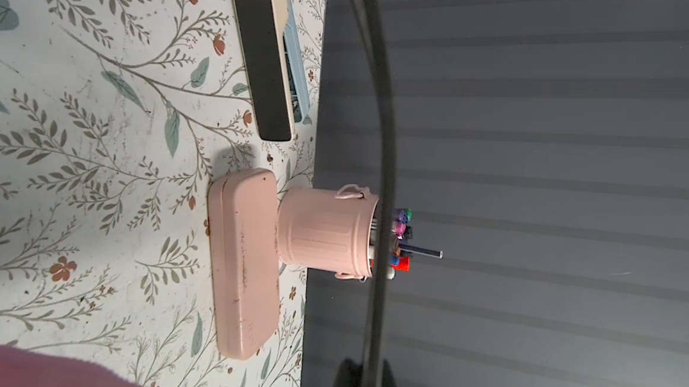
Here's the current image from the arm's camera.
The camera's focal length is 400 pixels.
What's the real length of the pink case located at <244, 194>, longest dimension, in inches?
6.5 inches

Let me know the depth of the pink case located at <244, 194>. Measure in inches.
13.9 inches

